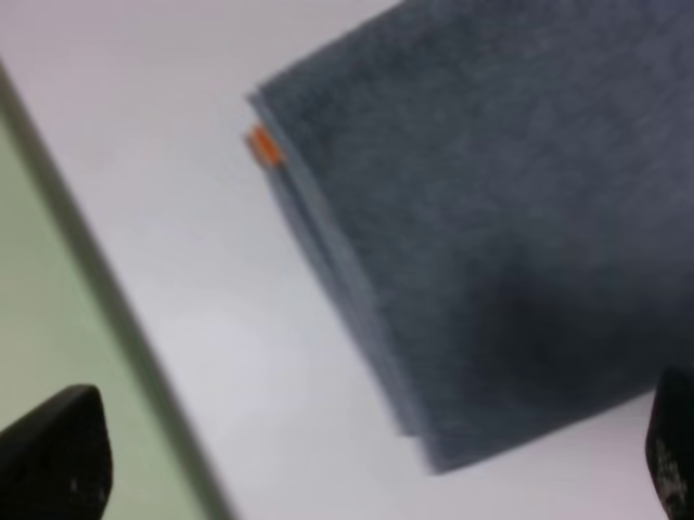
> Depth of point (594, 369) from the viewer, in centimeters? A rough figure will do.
Close to 26 cm.
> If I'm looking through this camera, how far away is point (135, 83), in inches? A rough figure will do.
About 12 in.
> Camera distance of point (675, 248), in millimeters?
Roughly 258 mm.
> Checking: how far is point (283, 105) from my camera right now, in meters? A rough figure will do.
Its depth is about 0.27 m.
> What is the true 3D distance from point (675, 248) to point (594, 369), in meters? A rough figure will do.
Approximately 0.06 m.
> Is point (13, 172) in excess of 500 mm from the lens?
no
